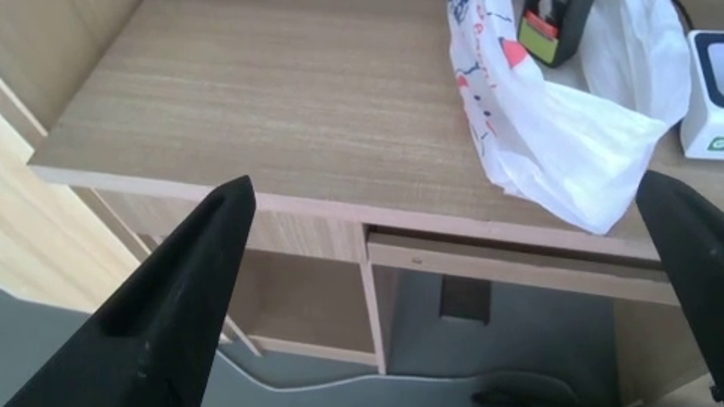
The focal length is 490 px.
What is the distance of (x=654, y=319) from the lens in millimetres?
871

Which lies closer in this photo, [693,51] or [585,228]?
[585,228]

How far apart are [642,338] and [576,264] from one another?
558mm

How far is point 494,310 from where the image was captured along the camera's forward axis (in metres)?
1.107

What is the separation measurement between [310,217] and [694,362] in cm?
65.1

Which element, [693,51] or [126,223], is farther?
[126,223]

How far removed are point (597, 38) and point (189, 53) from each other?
17.16 inches

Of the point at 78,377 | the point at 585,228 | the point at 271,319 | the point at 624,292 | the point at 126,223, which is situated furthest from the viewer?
the point at 271,319

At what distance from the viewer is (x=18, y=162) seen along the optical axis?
1.863ft

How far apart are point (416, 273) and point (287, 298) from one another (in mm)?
322

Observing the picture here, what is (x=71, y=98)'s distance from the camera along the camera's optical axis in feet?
1.835

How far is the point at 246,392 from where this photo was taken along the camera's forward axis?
1.055m

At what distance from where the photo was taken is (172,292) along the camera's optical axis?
93 mm

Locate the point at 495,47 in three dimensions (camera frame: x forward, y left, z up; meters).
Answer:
(0.384, -0.106, 0.123)

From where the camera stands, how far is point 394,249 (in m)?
0.525

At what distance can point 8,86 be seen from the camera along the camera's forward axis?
489 mm

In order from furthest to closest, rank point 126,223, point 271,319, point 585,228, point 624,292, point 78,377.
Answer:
point 271,319 → point 126,223 → point 624,292 → point 585,228 → point 78,377

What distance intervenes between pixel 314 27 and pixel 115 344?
547 millimetres

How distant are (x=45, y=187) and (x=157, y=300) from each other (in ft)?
2.006

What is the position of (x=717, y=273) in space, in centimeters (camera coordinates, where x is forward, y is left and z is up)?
(9.2, -7.0, -1.4)

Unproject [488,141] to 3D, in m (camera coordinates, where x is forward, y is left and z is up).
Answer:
(0.422, -0.110, 0.053)

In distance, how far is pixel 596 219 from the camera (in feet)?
1.233

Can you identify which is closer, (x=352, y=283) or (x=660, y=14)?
(x=660, y=14)
